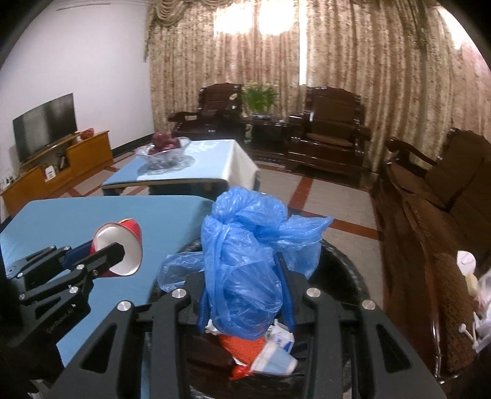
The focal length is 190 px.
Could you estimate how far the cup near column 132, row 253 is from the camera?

About 14cm.

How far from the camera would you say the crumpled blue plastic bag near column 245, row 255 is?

About 10cm.

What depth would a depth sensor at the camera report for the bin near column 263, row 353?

About 29cm.

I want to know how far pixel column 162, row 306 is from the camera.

About 6cm.

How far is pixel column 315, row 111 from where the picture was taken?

About 196cm.

